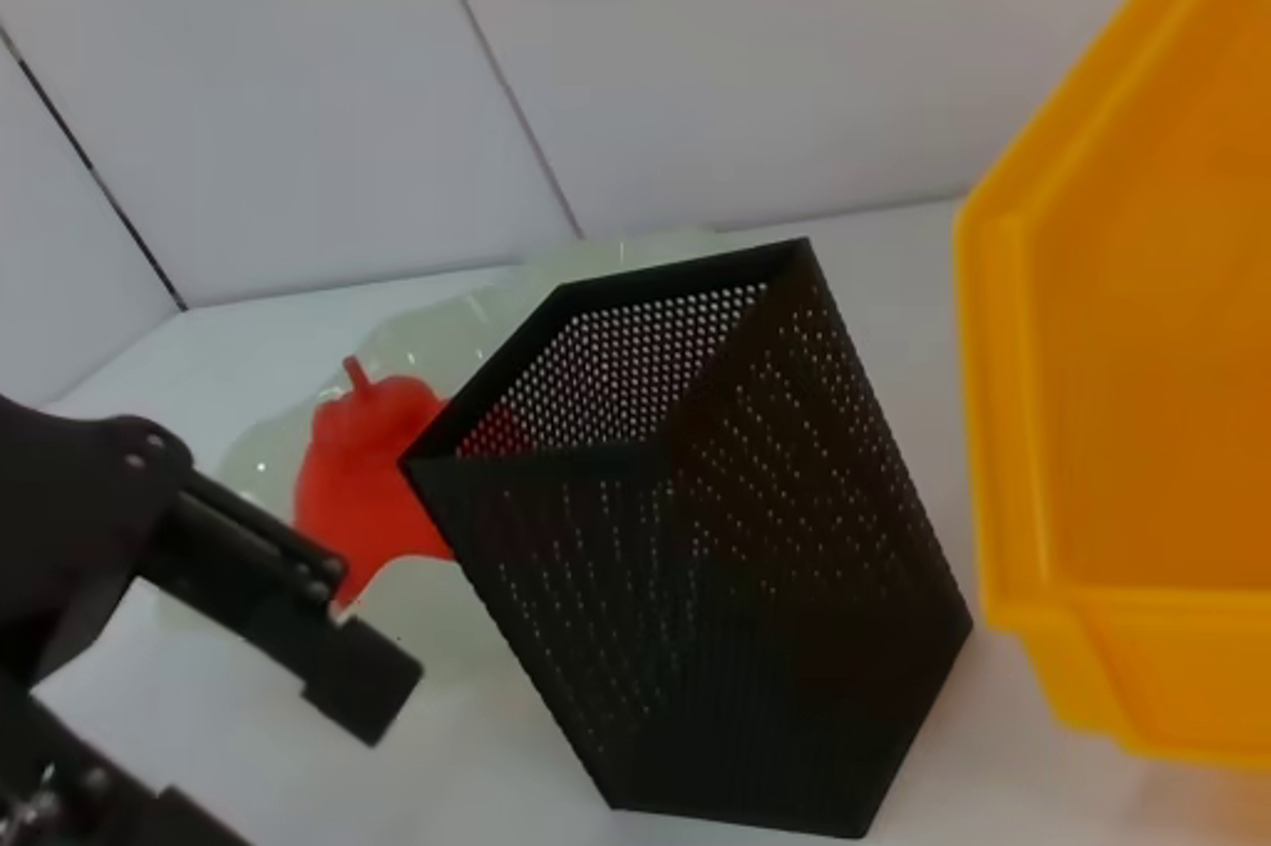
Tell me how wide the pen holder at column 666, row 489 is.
Approx. 9.8 cm.
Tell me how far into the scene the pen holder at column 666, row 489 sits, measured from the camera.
Approx. 28.6 cm.
